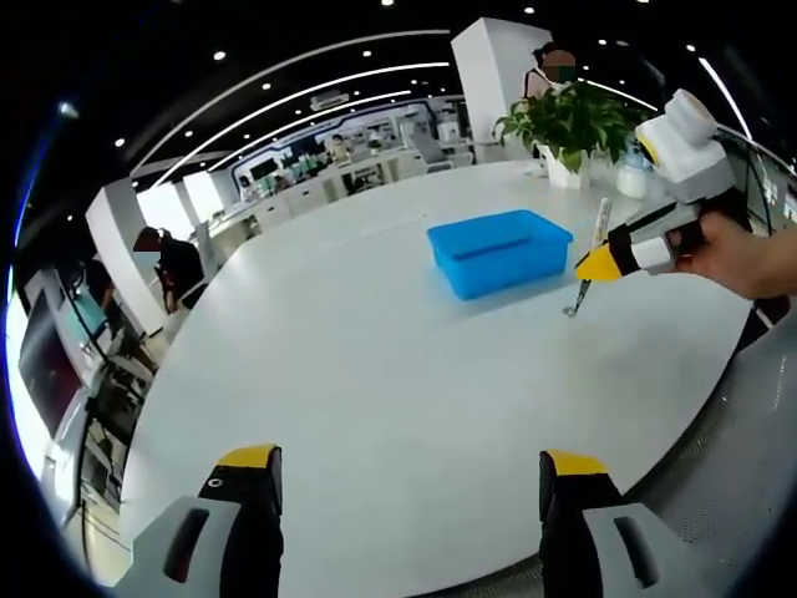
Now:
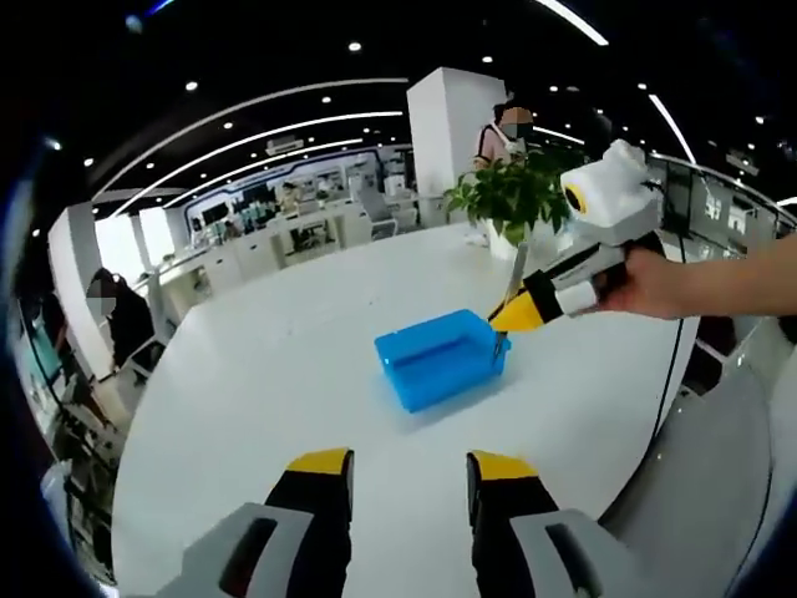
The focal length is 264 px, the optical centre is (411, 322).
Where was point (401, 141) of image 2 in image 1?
[451, 92]
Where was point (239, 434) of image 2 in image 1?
[275, 335]
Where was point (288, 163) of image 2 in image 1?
[335, 118]
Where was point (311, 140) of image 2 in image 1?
[357, 93]
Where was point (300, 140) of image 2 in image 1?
[345, 94]
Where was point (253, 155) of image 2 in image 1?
[297, 112]
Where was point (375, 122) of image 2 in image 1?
[422, 74]
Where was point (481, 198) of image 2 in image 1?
[535, 126]
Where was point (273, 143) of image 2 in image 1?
[317, 99]
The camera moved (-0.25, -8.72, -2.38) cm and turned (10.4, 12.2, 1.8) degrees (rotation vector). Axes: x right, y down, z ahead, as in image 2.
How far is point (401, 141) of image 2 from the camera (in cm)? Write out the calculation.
Match in image 1: (451, 92)
Lens distortion: too large to triangulate
Estimated depth ~ 469.6 cm
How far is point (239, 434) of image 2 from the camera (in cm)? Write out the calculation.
Match in image 1: (275, 335)
Lens distortion: too large to triangulate
Estimated depth ~ 31.6 cm
